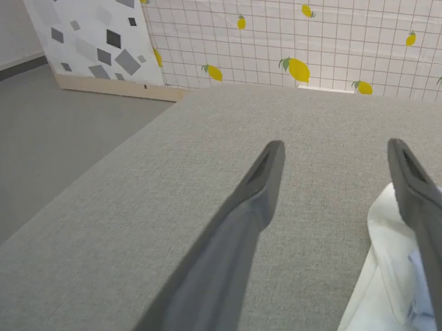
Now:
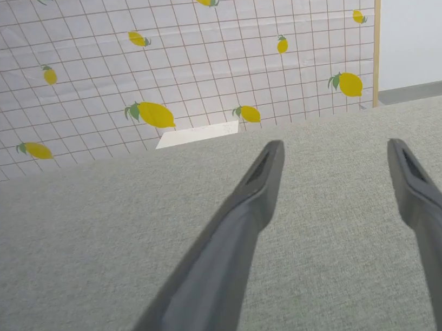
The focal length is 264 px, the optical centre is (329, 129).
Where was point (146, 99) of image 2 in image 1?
[296, 57]
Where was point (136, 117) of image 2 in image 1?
[285, 68]
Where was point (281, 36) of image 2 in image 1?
[412, 32]
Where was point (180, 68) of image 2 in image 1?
[328, 40]
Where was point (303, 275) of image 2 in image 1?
[437, 165]
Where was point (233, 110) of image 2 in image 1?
[353, 83]
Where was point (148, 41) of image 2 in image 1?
[313, 14]
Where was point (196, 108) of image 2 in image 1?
[327, 73]
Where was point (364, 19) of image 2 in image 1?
out of view
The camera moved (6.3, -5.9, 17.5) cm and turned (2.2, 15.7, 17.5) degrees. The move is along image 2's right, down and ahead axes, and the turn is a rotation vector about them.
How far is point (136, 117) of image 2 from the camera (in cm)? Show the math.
In image 1: (285, 68)
Lens distortion: small
Without the rotation = (285, 68) rotated by (-2.2, -15.7, -17.5) degrees = (190, 102)
Parallax in x = 190 - 136 = 54 px
Pixels from centre = 190 - 329 = -139 px
Depth = (focal length × move right - pixels from centre × move ahead) / parallax = (264 × 6.3 - (-139) × 17.5) / 54 = (1663.2 - (-2432.5)) / 54 = 4095.7 / 54 = 75.8 cm
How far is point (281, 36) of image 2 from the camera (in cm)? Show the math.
In image 1: (412, 32)
Lens distortion: small
Without the rotation = (412, 32) rotated by (-2.2, -15.7, -17.5) degrees = (308, 37)
Parallax in x = 308 - 281 = 27 px
Pixels from centre = 308 - 329 = -21 px
Depth = (focal length × move right - pixels from centre × move ahead) / parallax = (264 × 6.3 - (-21) × 17.5) / 27 = (1663.2 - (-367.5)) / 27 = 2030.7 / 27 = 75.2 cm
